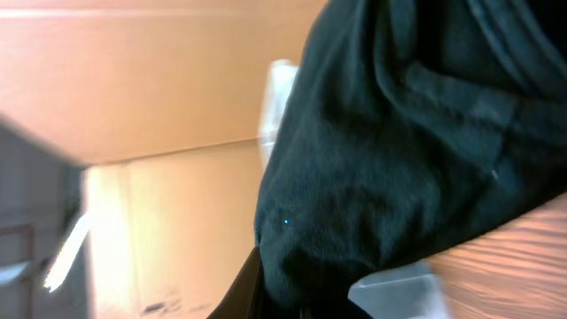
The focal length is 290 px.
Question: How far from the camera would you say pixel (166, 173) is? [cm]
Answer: 112.5

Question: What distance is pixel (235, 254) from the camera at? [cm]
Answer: 111.2

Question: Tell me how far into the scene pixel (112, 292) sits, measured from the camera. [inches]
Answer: 40.5

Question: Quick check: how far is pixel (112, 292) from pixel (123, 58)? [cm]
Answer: 87.6

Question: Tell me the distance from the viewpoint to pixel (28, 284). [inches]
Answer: 94.6

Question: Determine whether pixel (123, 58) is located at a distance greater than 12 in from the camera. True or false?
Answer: True

